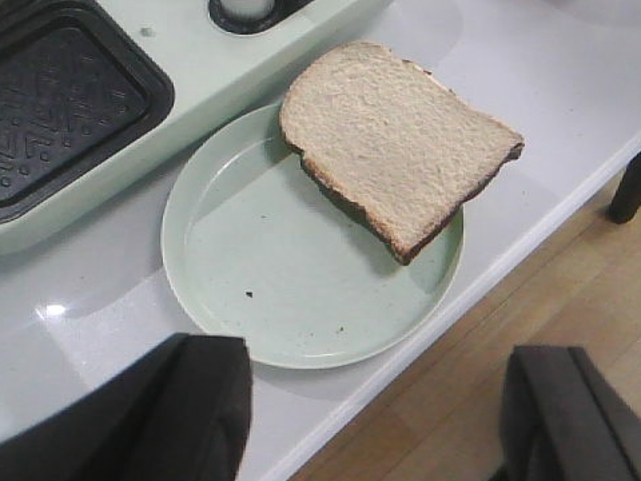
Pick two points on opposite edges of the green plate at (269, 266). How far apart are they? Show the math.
Physical size: about 17.5 cm
Opposite edges: (176, 180), (419, 322)
Size in the image = sqrt((419 - 176)^2 + (322 - 180)^2) = 281 px
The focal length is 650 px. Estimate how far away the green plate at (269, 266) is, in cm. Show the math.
Distance from the camera = focal length * physical size / size in the image = 650 * 17.5 / 281 = 40.5 cm
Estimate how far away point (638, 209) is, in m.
1.33
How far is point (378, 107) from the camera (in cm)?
42.0
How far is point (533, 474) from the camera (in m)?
0.10
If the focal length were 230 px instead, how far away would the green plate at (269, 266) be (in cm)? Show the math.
Distance from the camera = focal length * physical size / size in the image = 230 * 17.5 / 281 = 14.3 cm
